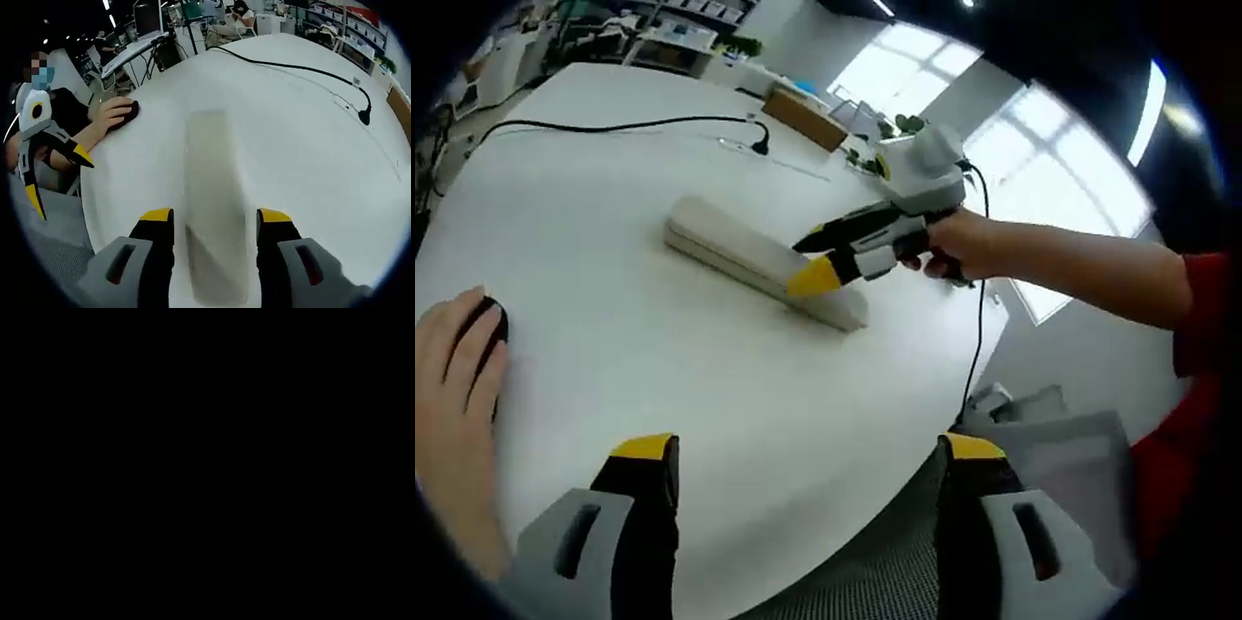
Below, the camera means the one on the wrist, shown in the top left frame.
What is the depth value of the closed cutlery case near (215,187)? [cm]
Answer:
15.7 cm.
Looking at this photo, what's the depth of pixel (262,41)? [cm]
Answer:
41.3 cm.
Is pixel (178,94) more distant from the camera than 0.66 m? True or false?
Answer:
False.
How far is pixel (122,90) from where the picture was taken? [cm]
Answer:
207.0 cm.
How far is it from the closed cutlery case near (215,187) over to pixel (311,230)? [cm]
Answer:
13.2 cm.
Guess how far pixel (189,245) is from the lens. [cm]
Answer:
12.6 cm.
